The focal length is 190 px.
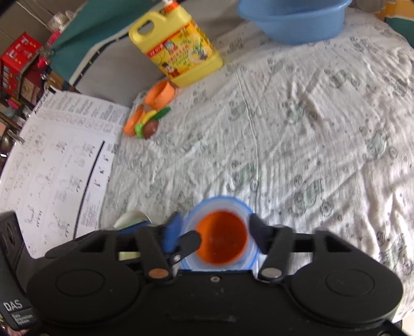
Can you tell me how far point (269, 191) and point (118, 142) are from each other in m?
0.59

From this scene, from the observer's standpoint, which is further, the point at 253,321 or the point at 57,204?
the point at 57,204

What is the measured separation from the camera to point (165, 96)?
474 mm

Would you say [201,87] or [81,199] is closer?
[201,87]

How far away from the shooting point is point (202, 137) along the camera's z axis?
0.35m

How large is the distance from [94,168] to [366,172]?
0.69 metres

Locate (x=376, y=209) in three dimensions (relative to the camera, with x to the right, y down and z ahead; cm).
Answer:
(17.1, 4.0, 14.6)

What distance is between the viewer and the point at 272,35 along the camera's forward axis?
1.079 ft

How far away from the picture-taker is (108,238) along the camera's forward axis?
0.08 m

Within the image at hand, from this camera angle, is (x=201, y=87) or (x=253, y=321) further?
(x=201, y=87)

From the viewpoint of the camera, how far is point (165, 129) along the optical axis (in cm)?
43.7

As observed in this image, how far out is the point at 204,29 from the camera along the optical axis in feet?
1.48

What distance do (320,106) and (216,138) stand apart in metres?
0.18

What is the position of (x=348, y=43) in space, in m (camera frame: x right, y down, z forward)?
(0.263, -0.250, 0.244)

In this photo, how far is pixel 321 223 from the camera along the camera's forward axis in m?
0.18

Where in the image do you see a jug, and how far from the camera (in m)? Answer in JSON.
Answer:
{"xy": [178, 49], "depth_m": 0.378}

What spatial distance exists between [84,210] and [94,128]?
1.044 ft

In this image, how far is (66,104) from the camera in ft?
1.99
